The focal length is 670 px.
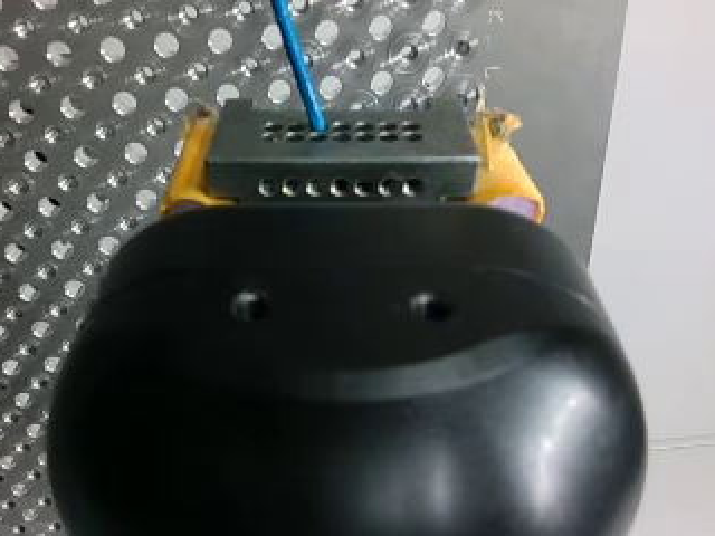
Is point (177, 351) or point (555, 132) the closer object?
point (177, 351)

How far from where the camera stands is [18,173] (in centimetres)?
25.6

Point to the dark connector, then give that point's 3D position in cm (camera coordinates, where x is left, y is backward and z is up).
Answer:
(342,168), at (0.2, -10.5, 1.6)

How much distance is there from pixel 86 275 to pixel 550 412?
0.25 metres

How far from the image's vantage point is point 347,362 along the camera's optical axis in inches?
2.57

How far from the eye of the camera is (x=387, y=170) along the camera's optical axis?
0.11 metres

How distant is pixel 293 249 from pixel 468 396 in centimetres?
2.8

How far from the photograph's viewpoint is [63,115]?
0.25 meters

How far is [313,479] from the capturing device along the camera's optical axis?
6.1 centimetres

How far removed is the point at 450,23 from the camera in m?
0.25

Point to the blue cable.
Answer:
(296, 56)

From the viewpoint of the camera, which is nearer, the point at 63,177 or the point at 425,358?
the point at 425,358

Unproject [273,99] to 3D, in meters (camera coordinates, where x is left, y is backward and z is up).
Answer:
(0.032, -0.256, 0.065)

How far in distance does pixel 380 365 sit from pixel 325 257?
0.71 inches

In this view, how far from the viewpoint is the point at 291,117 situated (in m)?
0.12

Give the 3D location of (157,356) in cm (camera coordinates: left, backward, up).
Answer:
(2.0, -6.7, -0.9)

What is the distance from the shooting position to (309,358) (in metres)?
0.07

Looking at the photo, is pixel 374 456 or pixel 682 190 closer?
pixel 374 456
